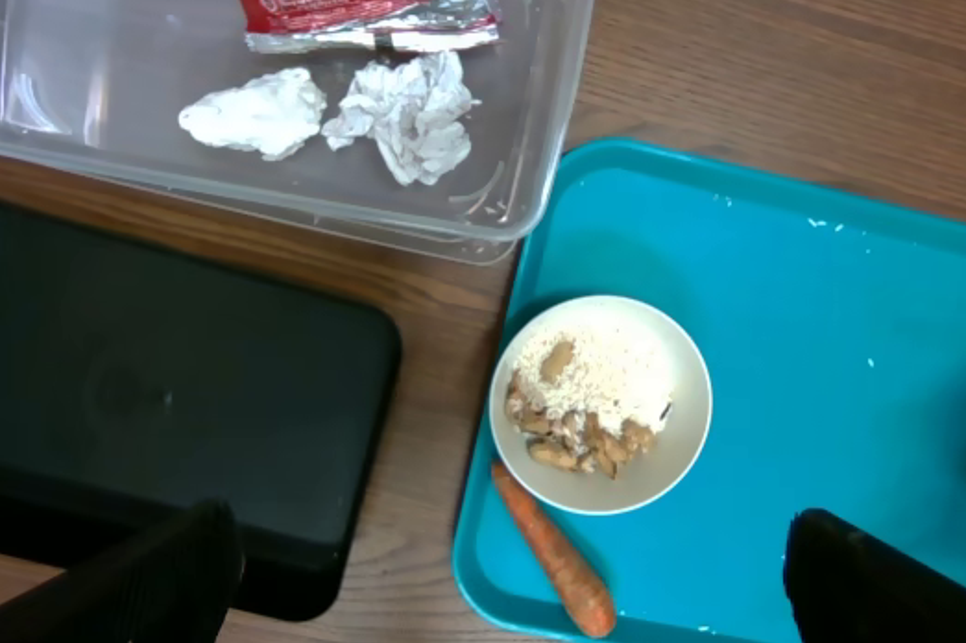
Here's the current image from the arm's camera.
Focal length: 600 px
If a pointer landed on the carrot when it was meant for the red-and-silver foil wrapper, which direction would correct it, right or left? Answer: left
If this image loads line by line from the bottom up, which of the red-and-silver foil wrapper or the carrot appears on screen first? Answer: the carrot
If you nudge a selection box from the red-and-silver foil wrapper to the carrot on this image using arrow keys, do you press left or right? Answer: right
